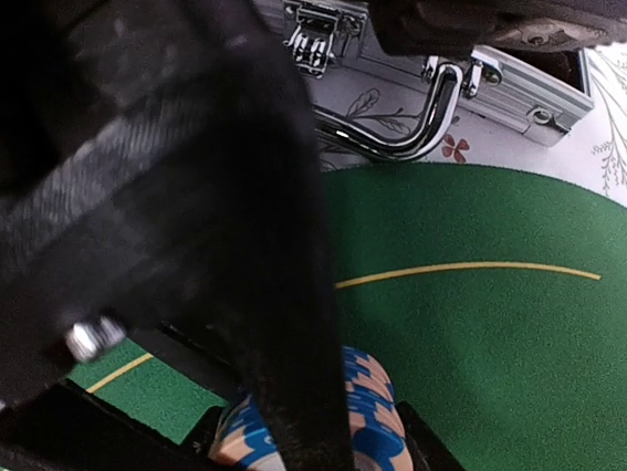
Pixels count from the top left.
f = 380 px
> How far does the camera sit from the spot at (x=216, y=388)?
8.5 centimeters
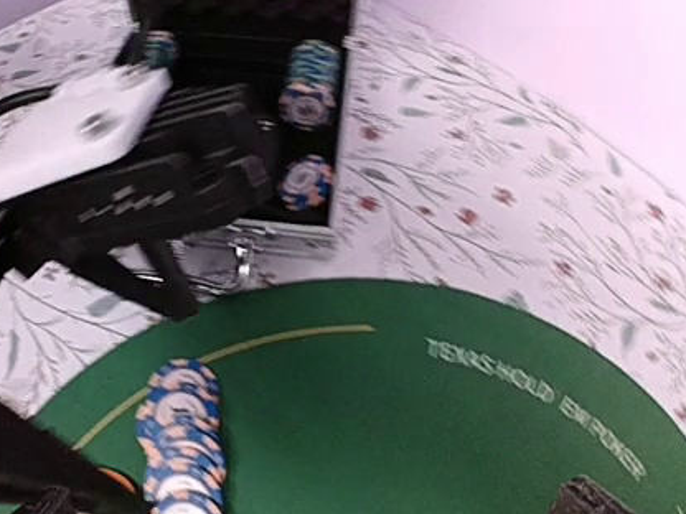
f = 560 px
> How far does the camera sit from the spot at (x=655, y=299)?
38.3 centimeters
